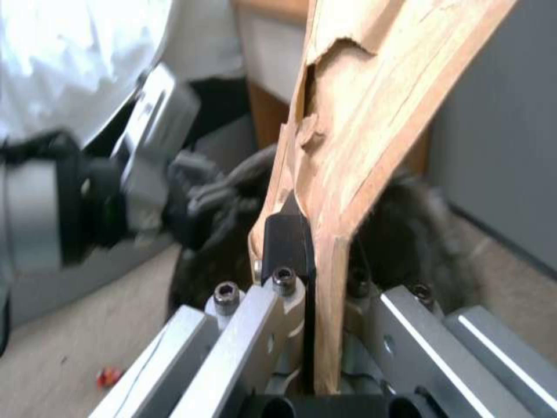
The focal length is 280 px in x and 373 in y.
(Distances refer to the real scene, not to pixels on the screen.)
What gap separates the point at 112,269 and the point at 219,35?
1.832 feet

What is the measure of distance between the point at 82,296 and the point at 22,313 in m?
0.150

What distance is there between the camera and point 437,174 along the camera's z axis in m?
0.745

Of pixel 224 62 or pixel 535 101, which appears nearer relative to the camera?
pixel 535 101

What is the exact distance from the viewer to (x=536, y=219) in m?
0.550

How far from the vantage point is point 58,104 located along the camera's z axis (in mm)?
574

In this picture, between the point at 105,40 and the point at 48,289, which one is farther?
the point at 48,289

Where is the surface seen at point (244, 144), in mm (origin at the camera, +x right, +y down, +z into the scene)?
(-105, -149, 856)

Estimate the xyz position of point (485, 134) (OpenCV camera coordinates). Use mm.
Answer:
(436, -120, 593)

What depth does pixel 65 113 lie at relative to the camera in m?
0.586

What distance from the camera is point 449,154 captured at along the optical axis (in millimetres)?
687

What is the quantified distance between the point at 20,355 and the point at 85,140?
471 mm

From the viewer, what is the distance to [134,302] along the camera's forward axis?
745 millimetres

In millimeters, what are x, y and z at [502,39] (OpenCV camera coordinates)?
(401, -229, 503)

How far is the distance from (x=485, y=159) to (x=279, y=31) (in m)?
0.489

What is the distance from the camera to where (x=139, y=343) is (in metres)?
0.670

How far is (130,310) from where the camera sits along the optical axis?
732 millimetres

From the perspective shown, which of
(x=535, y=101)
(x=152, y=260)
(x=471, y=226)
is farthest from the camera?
(x=152, y=260)

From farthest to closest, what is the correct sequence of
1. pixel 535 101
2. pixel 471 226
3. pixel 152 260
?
pixel 152 260 → pixel 471 226 → pixel 535 101

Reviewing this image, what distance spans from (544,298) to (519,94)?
0.282m

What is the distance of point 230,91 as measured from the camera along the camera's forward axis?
2.579ft

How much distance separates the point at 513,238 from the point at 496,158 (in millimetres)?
141

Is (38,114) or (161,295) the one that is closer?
(38,114)
